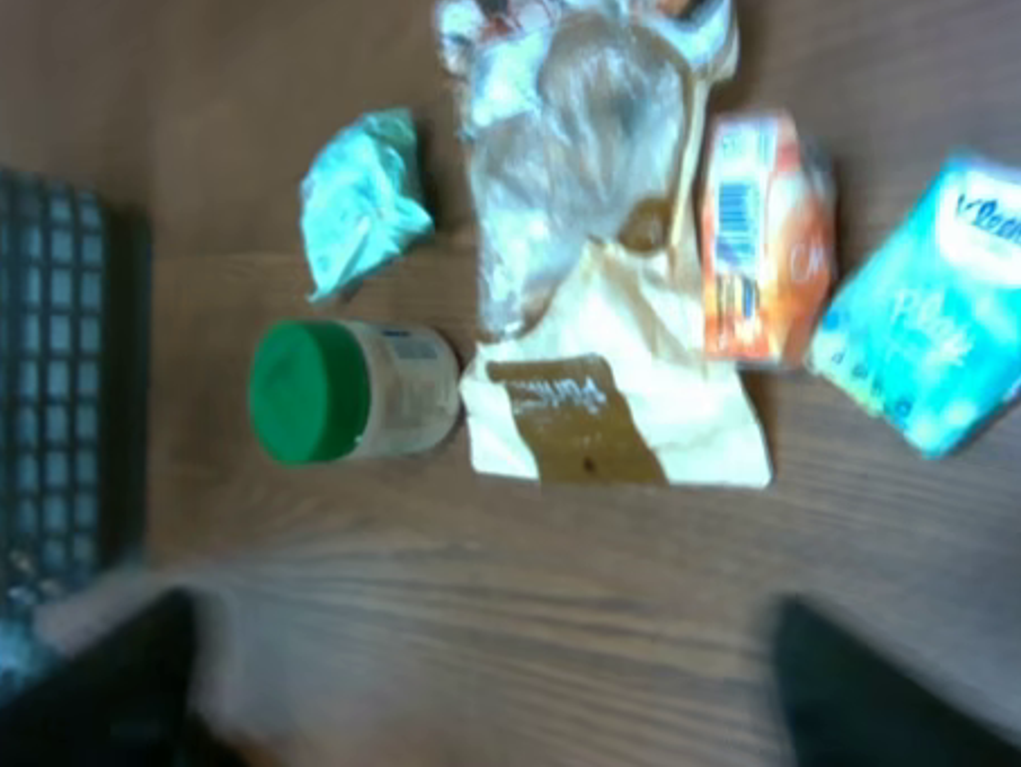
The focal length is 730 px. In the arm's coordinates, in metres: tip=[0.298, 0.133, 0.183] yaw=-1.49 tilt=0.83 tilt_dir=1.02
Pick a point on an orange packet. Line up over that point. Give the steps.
Orange packet: at (765, 210)
Going straight down, the gripper lands at: (888, 476)
Error right in the image: about -0.021 m
Error up in the image: about 0.082 m
Image right, in the arm's axes = (cos(yaw), sin(yaw)) = (cos(-1.49), sin(-1.49)) = (0.081, -0.997)
Image up, in the arm's axes = (-sin(yaw), cos(yaw)) = (0.997, 0.081)
Move = error right * image right + error up * image up = -0.021 * (0.081, -0.997) + 0.082 * (0.997, 0.081) = (0.080, 0.028) m
Goal = tip + move = (0.298, 0.133) + (0.080, 0.028) = (0.378, 0.161) m
Distance to move = sqrt(0.080^2 + 0.028^2) = 0.085 m
Already lined up (within 0.02 m)? 0.085 >= 0.02, so no
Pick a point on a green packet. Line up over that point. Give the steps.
Green packet: at (363, 213)
Going straight down, the gripper lands at: (888, 476)
Error right in the image: about -0.244 m
Error up in the image: about 0.117 m
Image right, in the arm's axes = (cos(yaw), sin(yaw)) = (cos(-1.49), sin(-1.49)) = (0.081, -0.997)
Image up, in the arm's axes = (-sin(yaw), cos(yaw)) = (0.997, 0.081)
Move = error right * image right + error up * image up = -0.244 * (0.081, -0.997) + 0.117 * (0.997, 0.081) = (0.097, 0.253) m
Goal = tip + move = (0.298, 0.133) + (0.097, 0.253) = (0.395, 0.386) m
Distance to move = sqrt(0.097^2 + 0.253^2) = 0.271 m
Already lined up (within 0.02 m)? 0.271 >= 0.02, so no
